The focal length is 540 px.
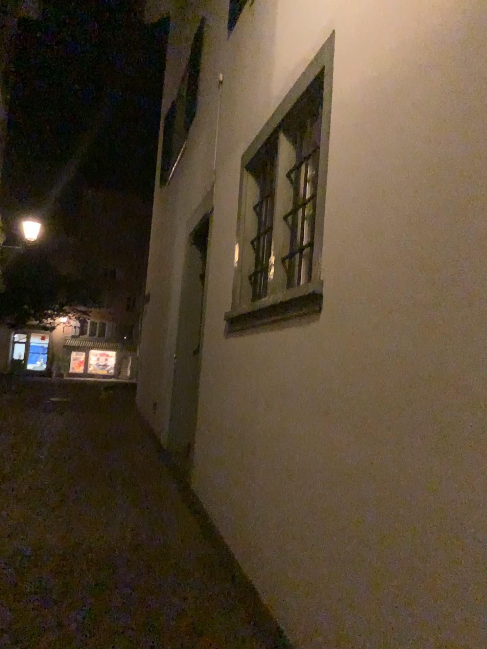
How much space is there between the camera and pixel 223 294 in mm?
4824

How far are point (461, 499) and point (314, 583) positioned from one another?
1108 mm

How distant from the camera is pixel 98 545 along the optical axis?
4.11 metres

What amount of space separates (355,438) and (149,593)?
2050 mm

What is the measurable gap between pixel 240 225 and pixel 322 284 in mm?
2019

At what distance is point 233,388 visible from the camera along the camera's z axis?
161 inches

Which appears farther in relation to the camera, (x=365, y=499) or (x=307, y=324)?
(x=307, y=324)

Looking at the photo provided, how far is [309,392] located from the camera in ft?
8.75

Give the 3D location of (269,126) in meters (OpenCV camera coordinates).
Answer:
(0.18, -1.31, 3.71)

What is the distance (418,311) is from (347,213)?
785 mm

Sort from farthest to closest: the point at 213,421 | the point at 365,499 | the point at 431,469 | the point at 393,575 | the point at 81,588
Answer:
the point at 213,421 → the point at 81,588 → the point at 365,499 → the point at 393,575 → the point at 431,469

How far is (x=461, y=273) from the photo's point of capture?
5.36 feet

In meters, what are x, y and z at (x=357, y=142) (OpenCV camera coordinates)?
(0.52, -0.79, 2.42)

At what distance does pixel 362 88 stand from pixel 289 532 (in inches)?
84.6

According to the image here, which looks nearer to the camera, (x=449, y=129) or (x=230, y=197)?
(x=449, y=129)

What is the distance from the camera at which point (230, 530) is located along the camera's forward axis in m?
3.73

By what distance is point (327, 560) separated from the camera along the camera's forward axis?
2277mm

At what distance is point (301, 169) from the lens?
333cm

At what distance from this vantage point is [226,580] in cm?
362

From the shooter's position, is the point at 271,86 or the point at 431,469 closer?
the point at 431,469

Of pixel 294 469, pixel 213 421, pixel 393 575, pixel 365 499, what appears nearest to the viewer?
pixel 393 575

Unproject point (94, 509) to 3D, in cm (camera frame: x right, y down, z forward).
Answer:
(-133, 172, 484)

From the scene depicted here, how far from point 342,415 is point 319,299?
2.06 ft
